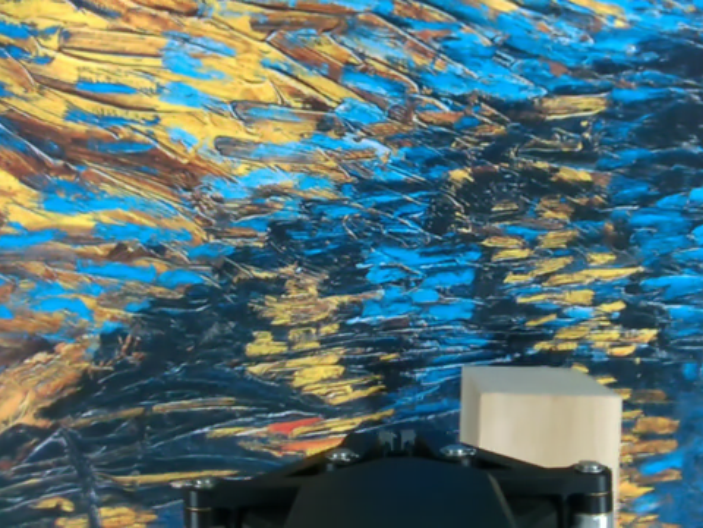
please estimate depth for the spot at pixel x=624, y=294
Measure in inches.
12.6 inches
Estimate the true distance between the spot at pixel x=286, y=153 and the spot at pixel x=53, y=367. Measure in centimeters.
15.0 centimeters
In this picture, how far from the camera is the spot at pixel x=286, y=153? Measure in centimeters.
32.3 centimeters
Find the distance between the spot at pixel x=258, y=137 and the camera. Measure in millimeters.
323 millimeters
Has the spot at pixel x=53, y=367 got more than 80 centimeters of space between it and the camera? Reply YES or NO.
NO
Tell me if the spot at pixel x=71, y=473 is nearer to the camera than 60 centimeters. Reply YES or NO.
YES
